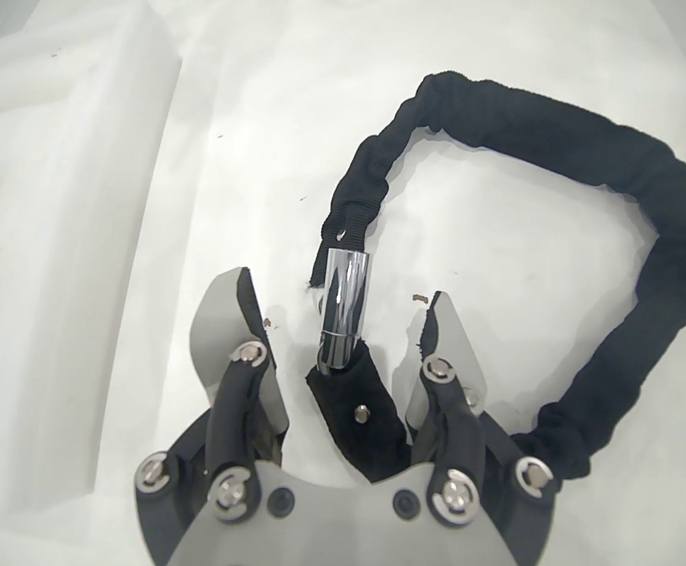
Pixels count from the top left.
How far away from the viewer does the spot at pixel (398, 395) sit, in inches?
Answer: 5.4
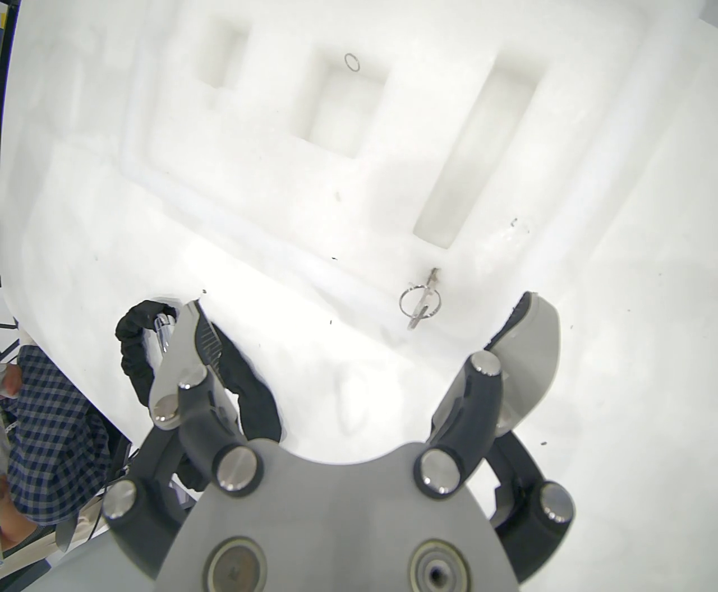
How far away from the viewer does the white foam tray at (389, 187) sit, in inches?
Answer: 6.2
